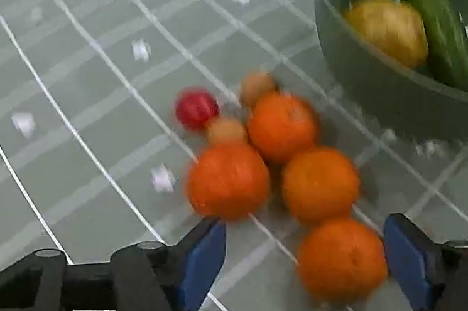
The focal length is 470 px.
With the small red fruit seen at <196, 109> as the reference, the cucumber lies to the right in the picture.
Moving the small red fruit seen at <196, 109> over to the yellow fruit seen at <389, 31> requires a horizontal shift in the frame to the right.
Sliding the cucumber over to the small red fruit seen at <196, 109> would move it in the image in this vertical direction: down.
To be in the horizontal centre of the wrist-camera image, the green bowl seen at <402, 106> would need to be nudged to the left.
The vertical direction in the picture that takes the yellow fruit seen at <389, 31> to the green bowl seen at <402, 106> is down.
